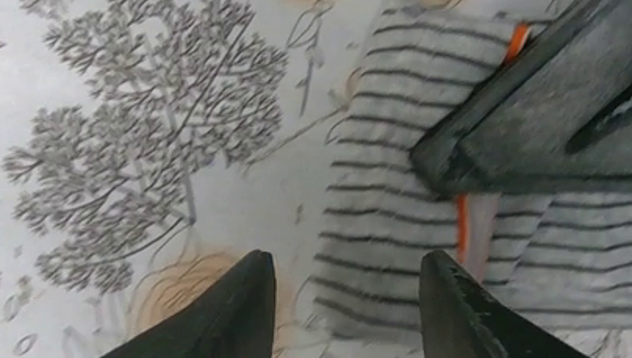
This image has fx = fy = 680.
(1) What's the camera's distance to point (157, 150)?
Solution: It's about 17.7 cm away.
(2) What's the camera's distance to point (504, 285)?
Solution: It's about 19.8 cm away.
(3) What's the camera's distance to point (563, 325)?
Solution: It's about 20.6 cm away.
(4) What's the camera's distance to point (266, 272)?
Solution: It's about 13.6 cm away.
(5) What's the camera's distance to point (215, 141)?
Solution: It's about 18.0 cm away.
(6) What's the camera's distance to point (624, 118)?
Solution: It's about 15.5 cm away.
